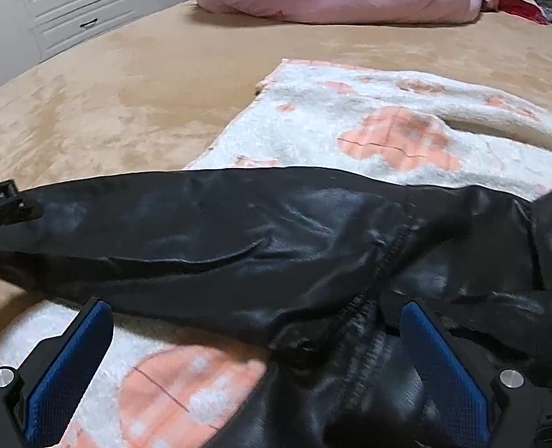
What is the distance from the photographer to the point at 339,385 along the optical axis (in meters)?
0.19

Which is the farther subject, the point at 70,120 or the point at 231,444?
the point at 70,120

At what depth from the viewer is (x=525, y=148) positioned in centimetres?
35.9

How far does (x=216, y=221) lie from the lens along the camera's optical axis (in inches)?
10.70

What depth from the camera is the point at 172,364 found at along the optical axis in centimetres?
20.9

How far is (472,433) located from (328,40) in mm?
752

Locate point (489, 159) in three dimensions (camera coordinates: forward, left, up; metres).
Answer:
(0.345, -0.242, 0.069)

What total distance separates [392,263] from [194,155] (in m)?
0.26

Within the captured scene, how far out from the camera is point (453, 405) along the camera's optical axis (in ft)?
0.24

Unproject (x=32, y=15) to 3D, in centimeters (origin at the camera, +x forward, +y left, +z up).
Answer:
(134.3, 131.3, 111.7)

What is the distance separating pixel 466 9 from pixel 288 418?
109.4 cm

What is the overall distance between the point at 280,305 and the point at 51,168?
376 millimetres

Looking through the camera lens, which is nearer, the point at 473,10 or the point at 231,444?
the point at 231,444

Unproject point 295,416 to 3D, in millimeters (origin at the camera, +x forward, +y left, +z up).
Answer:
(180, -12, -108)

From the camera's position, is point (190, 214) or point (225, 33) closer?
point (190, 214)

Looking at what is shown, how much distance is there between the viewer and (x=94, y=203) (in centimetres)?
31.2

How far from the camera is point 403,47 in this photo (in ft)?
2.07

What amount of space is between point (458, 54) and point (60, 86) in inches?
34.27

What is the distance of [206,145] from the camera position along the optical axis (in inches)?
15.87

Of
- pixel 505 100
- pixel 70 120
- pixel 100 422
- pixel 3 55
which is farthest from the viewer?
pixel 3 55

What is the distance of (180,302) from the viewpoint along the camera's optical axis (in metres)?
0.22

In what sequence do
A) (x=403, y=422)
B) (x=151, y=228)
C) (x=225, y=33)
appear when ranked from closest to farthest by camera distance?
(x=403, y=422), (x=151, y=228), (x=225, y=33)

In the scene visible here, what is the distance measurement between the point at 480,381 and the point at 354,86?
470 millimetres
